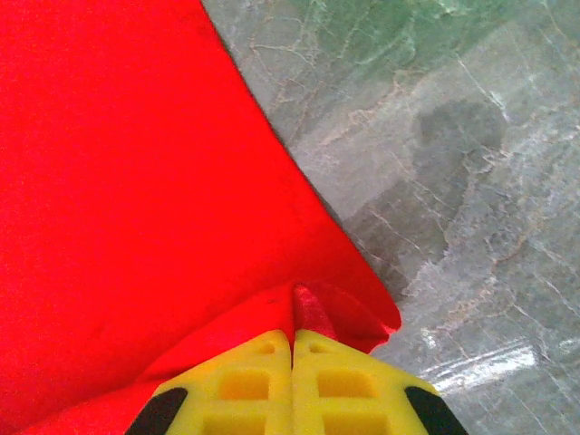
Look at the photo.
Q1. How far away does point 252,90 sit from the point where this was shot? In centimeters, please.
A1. 16.7 centimeters

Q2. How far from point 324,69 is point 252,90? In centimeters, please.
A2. 3.7 centimeters

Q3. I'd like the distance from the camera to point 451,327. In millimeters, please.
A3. 153 millimeters

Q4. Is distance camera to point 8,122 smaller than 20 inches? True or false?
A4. true

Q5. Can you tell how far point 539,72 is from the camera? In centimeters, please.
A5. 12.3 centimeters

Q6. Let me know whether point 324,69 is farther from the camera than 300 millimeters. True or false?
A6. false

